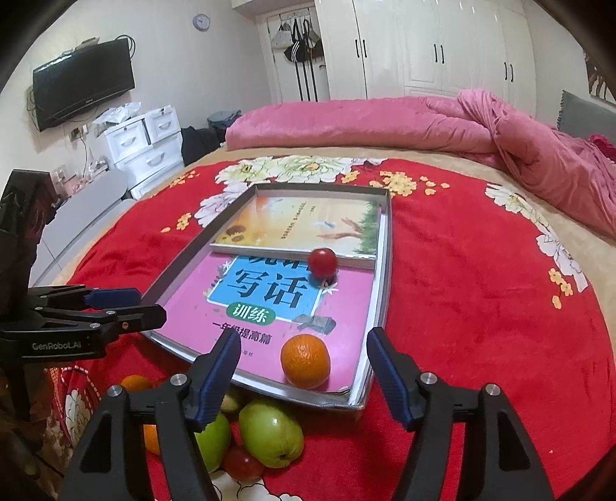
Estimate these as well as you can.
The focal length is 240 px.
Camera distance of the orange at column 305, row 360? about 139 mm
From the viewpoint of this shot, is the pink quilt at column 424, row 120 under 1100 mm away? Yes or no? yes
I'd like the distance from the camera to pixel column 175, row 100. about 1435 mm
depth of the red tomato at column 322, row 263 about 224 mm
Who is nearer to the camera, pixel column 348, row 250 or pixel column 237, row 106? pixel column 348, row 250
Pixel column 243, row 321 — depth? about 208 mm
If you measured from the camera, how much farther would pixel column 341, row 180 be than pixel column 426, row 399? about 340 mm
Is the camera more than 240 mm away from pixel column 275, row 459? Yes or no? no
